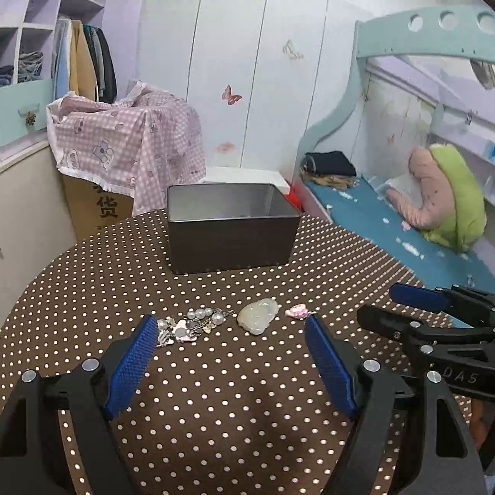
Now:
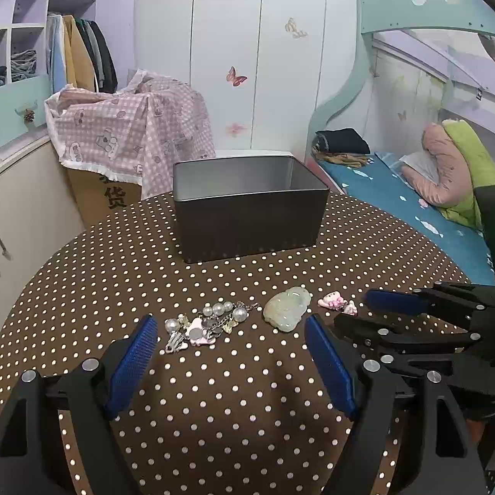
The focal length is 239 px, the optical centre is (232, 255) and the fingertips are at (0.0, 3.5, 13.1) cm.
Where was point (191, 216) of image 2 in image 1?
[182, 235]
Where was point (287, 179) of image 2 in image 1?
[266, 206]
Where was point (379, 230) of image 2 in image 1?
[350, 251]
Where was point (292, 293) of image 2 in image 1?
[262, 303]
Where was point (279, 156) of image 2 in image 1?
[261, 184]
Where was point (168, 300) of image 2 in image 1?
[158, 304]
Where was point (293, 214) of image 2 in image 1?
[269, 237]
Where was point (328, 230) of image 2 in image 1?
[301, 251]
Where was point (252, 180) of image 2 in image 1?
[236, 205]
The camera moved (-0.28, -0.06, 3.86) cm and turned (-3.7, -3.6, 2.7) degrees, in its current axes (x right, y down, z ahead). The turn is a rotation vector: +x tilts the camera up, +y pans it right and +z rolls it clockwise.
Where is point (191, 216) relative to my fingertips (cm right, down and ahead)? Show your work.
Same point in image 1: (182, 235)
Lens distortion: small
Without the rotation = (182, 235) rotated by (3.7, 3.6, -2.7) degrees = (196, 222)
Shift in y = 222 - 216 = 6 px, too small to triangulate
Depth by eye ~ 19.3 cm
Right of the camera = (x - centre x) * depth / focal length = (191 - 232) * 19.3 / 239 = -3.3 cm
Down from the camera = (y - centre y) * depth / focal length = (216 - 255) * 19.3 / 239 = -3.1 cm
Offset = (right, down, depth) - fingertips = (-3.3, -3.1, 19.3) - (0.0, 3.5, 13.1) = (-3.3, -6.6, 6.2) cm
Between the fingers? no
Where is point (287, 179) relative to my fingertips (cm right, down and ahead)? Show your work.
Same point in image 1: (266, 206)
Lens distortion: small
Without the rotation = (266, 206) rotated by (3.7, 3.6, -2.7) degrees = (279, 187)
Shift in x = 279 - 287 = -8 px, too small to triangulate
Depth by eye ~ 28.7 cm
Right of the camera ~ 7.0 cm
Down from the camera ~ -9.7 cm
Offset = (right, down, depth) - fingertips = (7.0, -9.7, 28.7) - (0.0, 3.5, 13.1) = (7.0, -13.2, 15.6) cm
Between the fingers? no
